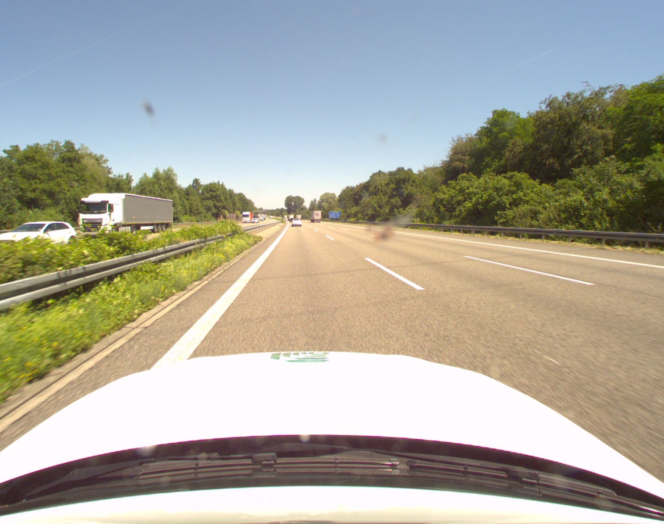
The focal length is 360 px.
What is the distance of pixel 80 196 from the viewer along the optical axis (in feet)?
122

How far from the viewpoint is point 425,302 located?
667cm

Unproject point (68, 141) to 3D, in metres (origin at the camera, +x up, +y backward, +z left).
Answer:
(15.99, -44.07, 35.90)

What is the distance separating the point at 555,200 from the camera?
1027 inches

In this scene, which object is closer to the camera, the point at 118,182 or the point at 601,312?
the point at 601,312

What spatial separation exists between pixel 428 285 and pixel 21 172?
48.6 meters

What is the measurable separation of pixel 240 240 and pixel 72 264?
44.6 ft

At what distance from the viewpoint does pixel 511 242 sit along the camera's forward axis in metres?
20.1

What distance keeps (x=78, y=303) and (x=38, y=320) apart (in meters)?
1.51

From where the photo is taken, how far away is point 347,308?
6.31m

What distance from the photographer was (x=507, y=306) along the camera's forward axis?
6.40m

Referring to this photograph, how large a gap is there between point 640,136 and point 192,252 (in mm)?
40150

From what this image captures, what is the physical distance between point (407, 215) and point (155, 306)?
171 feet

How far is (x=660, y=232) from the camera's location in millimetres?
17880

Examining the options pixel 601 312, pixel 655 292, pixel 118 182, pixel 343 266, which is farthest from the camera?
pixel 118 182

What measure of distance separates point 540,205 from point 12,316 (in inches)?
1171

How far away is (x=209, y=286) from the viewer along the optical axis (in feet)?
26.1

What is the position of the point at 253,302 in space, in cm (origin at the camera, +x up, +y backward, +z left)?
(-71, -654, 145)

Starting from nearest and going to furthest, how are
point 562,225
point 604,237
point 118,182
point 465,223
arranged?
point 604,237 → point 562,225 → point 465,223 → point 118,182

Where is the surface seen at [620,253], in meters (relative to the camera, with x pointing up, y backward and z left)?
(0.44, -14.86, -10.68)

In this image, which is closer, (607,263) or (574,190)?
(607,263)

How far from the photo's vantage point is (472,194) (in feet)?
125
